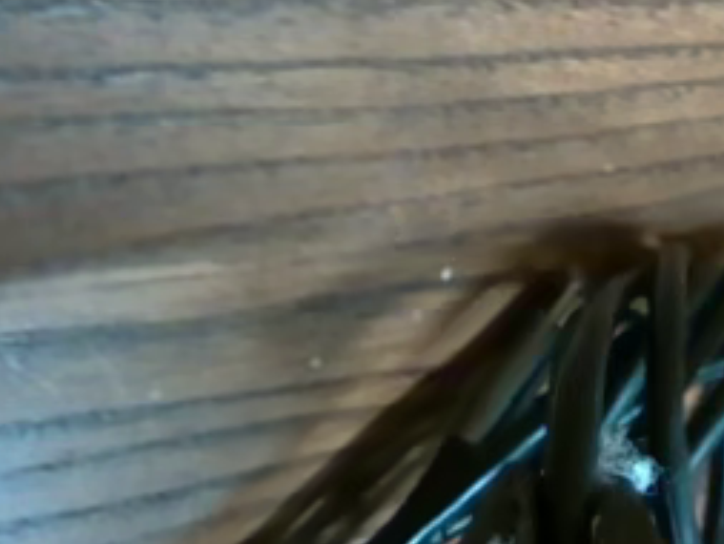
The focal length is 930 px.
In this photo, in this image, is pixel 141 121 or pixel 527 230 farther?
pixel 527 230

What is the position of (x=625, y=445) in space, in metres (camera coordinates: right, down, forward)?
(0.036, 0.024, 0.126)

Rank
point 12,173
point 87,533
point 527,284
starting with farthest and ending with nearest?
point 527,284 > point 87,533 > point 12,173

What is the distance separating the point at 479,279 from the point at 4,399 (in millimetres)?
56

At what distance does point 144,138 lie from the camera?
0.089 metres

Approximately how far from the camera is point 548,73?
112 mm

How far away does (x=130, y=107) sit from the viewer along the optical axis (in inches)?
3.41

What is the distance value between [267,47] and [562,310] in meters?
0.064

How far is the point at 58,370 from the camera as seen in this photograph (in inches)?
3.83

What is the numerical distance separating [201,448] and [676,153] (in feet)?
0.255

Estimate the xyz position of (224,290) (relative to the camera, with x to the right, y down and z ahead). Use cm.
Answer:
(-1.3, 0.2, 10.3)

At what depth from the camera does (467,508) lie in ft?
0.428

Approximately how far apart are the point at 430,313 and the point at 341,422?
1.8cm

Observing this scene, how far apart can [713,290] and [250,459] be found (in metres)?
0.076

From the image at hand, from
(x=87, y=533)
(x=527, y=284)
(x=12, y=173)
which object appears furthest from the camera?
(x=527, y=284)

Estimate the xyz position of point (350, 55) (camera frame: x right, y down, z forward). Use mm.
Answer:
(-1, -22, 95)

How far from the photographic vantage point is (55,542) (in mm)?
108

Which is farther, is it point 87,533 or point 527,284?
point 527,284

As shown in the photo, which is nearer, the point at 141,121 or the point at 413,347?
the point at 141,121

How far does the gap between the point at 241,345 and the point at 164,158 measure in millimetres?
26

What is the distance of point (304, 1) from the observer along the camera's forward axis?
0.090 metres

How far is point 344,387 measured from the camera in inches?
4.75

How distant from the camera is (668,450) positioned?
0.125 m
